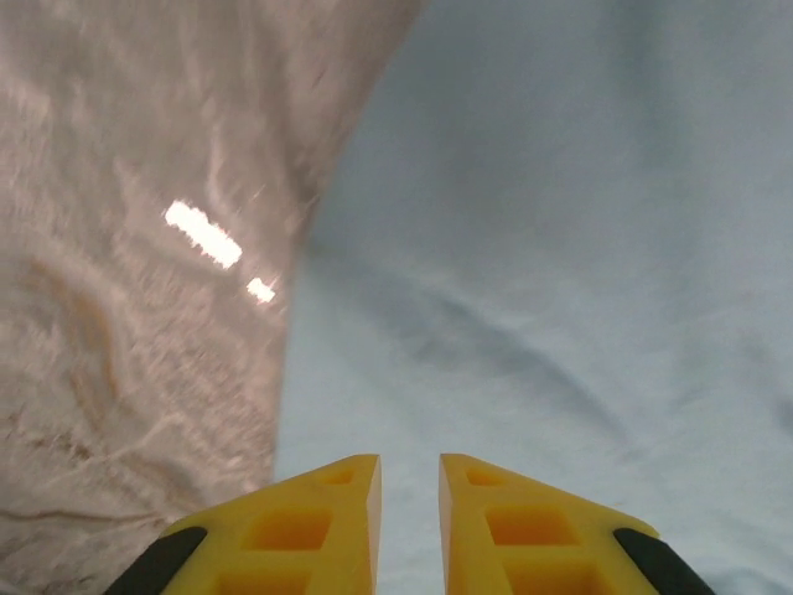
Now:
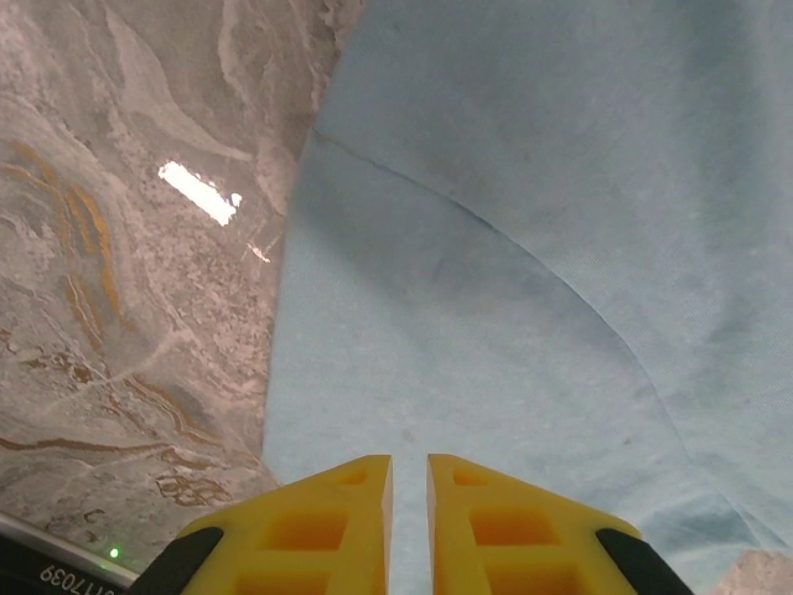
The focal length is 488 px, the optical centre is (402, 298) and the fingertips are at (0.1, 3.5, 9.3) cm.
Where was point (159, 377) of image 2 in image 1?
[152, 455]
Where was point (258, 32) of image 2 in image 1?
[240, 175]
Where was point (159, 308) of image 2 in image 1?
[153, 395]
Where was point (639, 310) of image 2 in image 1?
[615, 380]
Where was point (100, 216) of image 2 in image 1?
[103, 319]
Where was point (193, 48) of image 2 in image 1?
[185, 187]
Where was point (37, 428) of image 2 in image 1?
[39, 501]
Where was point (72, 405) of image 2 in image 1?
[72, 480]
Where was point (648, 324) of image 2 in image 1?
[626, 392]
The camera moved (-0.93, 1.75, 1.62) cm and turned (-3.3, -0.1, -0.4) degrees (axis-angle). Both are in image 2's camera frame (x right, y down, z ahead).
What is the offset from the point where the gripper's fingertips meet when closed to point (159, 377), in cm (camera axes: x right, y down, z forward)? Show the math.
Match in image 1: (152, 455)
Lens distortion: small
With the camera's turn undone = (152, 455) rotated by (3.3, 0.1, 0.4) degrees = (156, 423)
Shift in y = 423 − 377 = 46 px
Pixels from centre = 423 − 298 = 125 px
Depth = (focal length × move down − pixels from centre × move ahead) / shift = (488 × 1.75 − 125 × 1.62) / 46 = (854 − 202.5) / 46 = 651.5 / 46 = 14.2 cm
Right of the camera = (x − centre x) × depth / focal length = (159 − 402) × 14.2 / 488 = -7.1 cm
Down from the camera = (y − centre y) × depth / focal length = (377 − 298) × 14.2 / 488 = 2.3 cm
From the fingertips = (right, down, depth) − fingertips = (-7.1, 2.3, 14.2) − (0.1, 3.5, 9.3) = (-7.2, -1.2, 4.9) cm
If I closed now, would that point be between the fingertips? no
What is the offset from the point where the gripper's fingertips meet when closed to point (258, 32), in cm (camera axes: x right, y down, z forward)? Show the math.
Match in image 1: (240, 175)
Lens distortion: small
With the camera's turn undone = (240, 175) rotated by (3.3, 0.1, 0.4) degrees = (239, 144)
Shift in y = 144 − 32 = 112 px
Pixels from centre = 144 − 298 = -154 px
Depth = (focal length × move down − pixels from centre × move ahead) / shift = (488 × 1.75 − (-154) × 1.62) / 112 = (854 − (-249.48)) / 112 = 1103.48 / 112 = 9.9 cm
Right of the camera = (x − centre x) × depth / focal length = (258 − 402) × 9.9 / 488 = -2.9 cm
Down from the camera = (y − centre y) × depth / focal length = (32 − 298) × 9.9 / 488 = -5.4 cm
From the fingertips = (right, down, depth) − fingertips = (-2.9, -5.4, 9.9) − (0.1, 3.5, 9.3) = (-3.0, -8.9, 0.6) cm
If I closed now, would that point be between the fingertips? no
